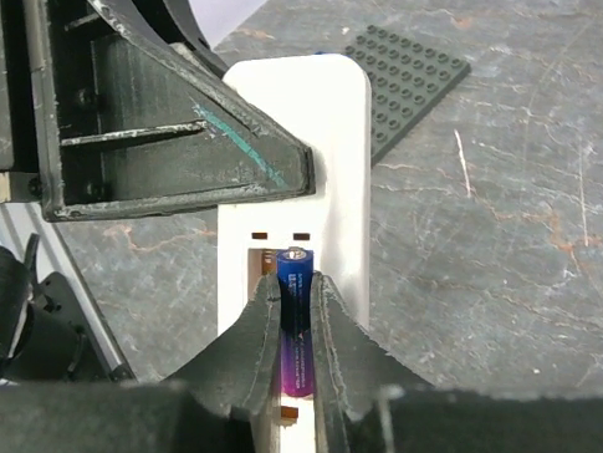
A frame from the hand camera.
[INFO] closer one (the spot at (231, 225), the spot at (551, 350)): spot at (231, 225)
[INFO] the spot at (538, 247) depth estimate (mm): 365
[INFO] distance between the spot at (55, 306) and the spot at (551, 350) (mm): 427
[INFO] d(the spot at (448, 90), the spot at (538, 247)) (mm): 172
